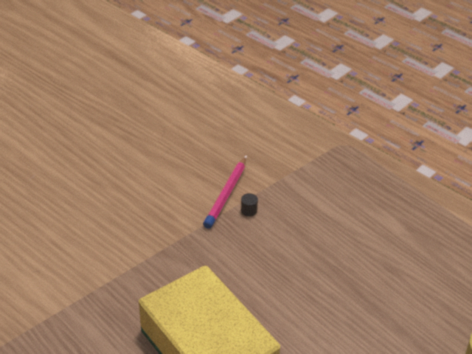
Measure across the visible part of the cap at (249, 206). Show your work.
Real span ≈ 2.1 cm
Endpoints: (249, 193), (249, 216)
Span in the image = 216 - 193 = 23 px
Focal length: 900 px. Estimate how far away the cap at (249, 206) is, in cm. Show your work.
Distance from the camera = focal length × real span / span in the image = 900 × 2.1 / 23 = 82.2 cm
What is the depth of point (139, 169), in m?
0.860
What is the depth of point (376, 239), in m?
0.797
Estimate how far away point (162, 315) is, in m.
0.680
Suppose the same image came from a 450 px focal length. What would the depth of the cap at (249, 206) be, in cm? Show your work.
Distance from the camera = focal length × real span / span in the image = 450 × 2.1 / 23 = 41.1 cm
